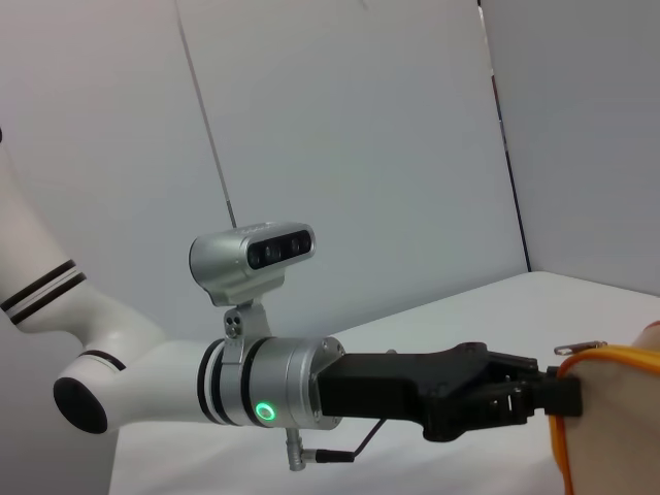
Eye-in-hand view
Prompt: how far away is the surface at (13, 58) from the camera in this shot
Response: About 74.3 cm

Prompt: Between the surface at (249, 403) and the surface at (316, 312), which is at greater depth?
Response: The surface at (316, 312)

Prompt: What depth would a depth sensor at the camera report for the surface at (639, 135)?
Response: About 68.7 cm

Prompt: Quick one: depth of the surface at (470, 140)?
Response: About 90.5 cm

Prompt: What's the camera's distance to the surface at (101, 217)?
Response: About 79.1 cm

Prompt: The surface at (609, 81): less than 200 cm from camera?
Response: Yes

